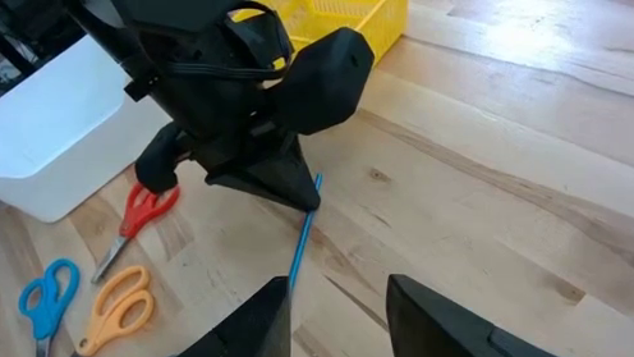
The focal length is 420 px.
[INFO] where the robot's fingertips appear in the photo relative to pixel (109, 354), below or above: Above.
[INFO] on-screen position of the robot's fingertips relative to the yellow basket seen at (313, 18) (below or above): Below.
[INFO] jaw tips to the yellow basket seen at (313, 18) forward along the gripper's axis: 16.2 in.
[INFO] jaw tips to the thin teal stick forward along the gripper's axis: 9.2 in.
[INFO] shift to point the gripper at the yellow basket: Left 0.2 in, up 4.3 in.
